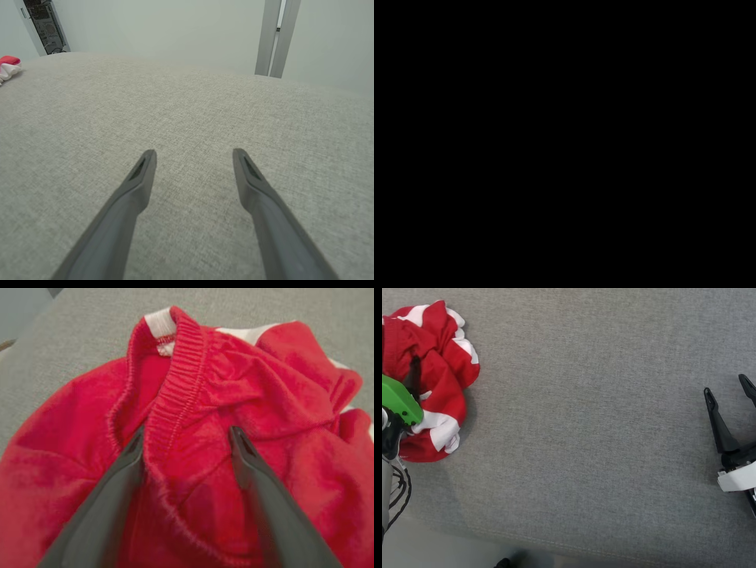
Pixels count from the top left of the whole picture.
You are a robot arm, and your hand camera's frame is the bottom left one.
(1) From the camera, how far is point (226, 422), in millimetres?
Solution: approximately 108mm
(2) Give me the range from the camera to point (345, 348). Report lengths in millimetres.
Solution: approximately 145mm
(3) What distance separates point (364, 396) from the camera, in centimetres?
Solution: approximately 13.0cm
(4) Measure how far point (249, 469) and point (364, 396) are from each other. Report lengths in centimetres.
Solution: approximately 11.6cm
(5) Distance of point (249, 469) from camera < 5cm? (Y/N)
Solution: N
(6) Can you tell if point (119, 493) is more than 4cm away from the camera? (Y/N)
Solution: Y
